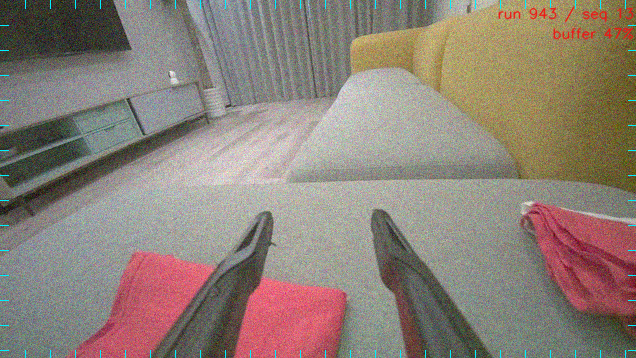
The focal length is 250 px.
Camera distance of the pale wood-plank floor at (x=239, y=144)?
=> Close to 2.09 m.
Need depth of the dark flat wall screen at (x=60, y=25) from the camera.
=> I'd estimate 1.69 m.
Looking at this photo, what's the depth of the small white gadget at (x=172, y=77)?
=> That's 2.62 m.
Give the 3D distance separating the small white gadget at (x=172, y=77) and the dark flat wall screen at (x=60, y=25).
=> Just about 0.99 m.
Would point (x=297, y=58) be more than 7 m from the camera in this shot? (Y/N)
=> N.
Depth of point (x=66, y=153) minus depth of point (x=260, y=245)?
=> Estimated 1.57 m.
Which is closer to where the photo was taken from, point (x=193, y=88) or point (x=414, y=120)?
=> It's point (x=414, y=120).
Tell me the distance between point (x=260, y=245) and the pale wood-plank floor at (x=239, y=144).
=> Best guess: 2.16 m.
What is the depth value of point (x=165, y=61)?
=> That's 2.67 m.
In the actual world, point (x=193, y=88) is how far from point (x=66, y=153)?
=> About 1.44 m, straight-line.
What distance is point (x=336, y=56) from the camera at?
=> Looks like 3.30 m.
